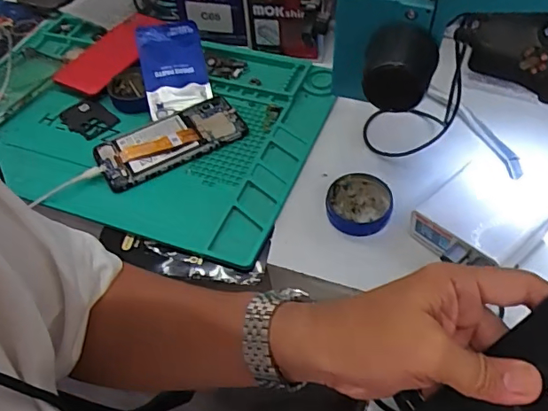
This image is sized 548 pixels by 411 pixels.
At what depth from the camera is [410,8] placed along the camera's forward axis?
0.356m

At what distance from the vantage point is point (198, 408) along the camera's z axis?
1168 mm

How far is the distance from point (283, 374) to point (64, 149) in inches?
15.46

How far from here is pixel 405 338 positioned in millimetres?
263

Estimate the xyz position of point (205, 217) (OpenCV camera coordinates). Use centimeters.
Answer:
(-6.7, 1.2, 50.2)

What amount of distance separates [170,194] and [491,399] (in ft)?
1.180

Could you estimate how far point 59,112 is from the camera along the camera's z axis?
2.070ft

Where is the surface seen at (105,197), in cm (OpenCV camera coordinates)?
(-17.5, -0.9, 53.1)

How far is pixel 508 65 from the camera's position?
36.5 cm

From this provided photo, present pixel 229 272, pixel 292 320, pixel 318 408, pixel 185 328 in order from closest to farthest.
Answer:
pixel 292 320
pixel 185 328
pixel 229 272
pixel 318 408

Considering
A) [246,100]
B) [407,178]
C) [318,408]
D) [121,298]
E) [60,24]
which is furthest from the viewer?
[318,408]

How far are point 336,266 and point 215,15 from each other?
0.390m

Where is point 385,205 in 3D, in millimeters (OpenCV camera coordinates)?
(108, 0, 497)

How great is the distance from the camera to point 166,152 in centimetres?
55.0

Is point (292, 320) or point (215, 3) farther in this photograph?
point (215, 3)

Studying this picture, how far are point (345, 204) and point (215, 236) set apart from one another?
5.05 inches

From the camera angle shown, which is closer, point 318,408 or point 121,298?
point 121,298

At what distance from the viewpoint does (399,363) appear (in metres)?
0.263

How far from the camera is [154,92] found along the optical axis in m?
0.608

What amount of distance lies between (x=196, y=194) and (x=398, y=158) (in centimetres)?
21.1

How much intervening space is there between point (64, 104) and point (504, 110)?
53.0cm

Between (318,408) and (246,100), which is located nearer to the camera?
(246,100)

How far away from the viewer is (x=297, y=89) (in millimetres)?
610
